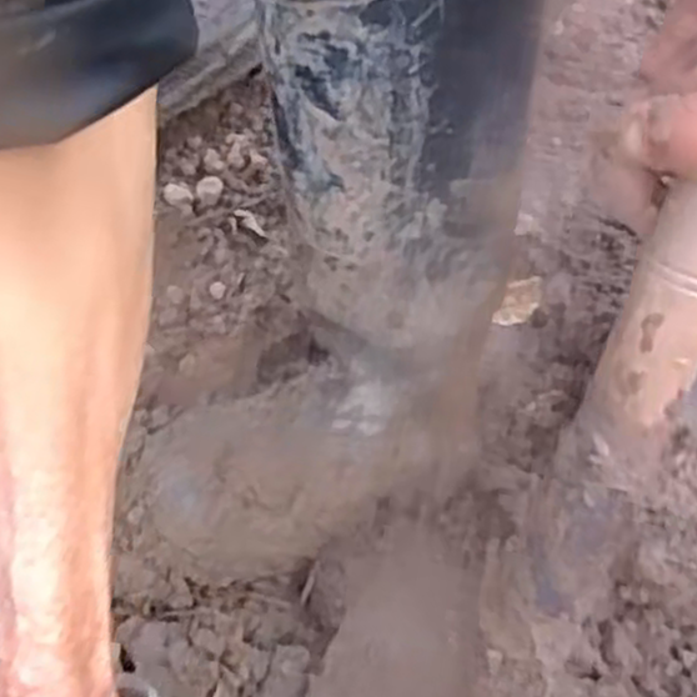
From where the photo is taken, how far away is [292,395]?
22.52 inches

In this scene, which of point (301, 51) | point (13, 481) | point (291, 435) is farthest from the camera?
point (291, 435)

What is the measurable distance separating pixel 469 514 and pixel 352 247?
0.211m

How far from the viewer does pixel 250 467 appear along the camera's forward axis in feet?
1.592

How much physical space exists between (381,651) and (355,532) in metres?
0.095

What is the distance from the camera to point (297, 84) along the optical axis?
0.409 m

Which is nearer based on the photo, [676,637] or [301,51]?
[301,51]

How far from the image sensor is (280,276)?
0.639 metres

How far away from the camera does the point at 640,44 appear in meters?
1.065

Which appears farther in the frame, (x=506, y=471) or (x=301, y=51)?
(x=506, y=471)

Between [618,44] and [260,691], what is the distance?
856mm

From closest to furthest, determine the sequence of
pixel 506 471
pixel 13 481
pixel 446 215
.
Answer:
pixel 13 481 → pixel 446 215 → pixel 506 471

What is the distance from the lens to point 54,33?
9.37 inches

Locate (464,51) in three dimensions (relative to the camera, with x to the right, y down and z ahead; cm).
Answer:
(4.9, -12.9, 42.0)

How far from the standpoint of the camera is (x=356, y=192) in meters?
0.432

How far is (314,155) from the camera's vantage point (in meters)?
0.428

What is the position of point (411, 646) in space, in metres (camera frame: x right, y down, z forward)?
(0.025, 0.122, 0.418)

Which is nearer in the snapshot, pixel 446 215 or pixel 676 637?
pixel 446 215

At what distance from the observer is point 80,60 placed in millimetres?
246

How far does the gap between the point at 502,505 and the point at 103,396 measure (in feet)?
1.093

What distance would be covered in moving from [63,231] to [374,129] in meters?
0.176

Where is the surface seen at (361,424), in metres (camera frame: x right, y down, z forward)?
(0.006, 0.038, 0.516)

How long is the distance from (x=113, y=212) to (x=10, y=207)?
0.034 metres
